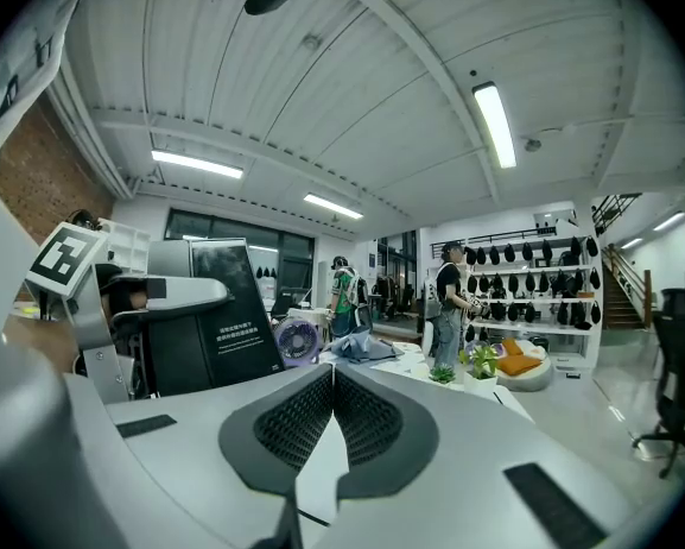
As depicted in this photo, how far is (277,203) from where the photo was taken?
354.4cm

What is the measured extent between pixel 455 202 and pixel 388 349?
11.056 feet

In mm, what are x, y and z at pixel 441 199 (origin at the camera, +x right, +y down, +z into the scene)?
(1880, -1434, 3062)

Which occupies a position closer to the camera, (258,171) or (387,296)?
(258,171)

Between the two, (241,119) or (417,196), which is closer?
(241,119)

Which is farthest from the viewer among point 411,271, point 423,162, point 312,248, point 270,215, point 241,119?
point 411,271

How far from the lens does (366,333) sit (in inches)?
41.90

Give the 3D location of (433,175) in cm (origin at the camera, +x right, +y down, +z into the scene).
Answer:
(140.3, -151.3, 239.9)

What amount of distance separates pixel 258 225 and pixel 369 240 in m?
2.911

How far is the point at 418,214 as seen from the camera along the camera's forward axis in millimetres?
3770

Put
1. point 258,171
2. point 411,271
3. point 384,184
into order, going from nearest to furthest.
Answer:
point 258,171
point 384,184
point 411,271

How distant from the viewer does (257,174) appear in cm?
250.6

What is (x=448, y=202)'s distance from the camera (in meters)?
3.141

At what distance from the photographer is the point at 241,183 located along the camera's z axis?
2.718 m

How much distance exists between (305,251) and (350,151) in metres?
2.981

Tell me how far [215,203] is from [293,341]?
12.309 ft

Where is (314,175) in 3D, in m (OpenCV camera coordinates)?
(-0.403, -1.430, 2.383)

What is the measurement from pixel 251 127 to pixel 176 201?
2309mm

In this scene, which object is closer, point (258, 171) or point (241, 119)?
point (241, 119)

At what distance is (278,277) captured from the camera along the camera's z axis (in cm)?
416.5

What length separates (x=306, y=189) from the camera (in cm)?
304.2

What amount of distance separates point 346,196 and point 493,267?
2784 millimetres

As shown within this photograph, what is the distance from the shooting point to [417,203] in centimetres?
334.7
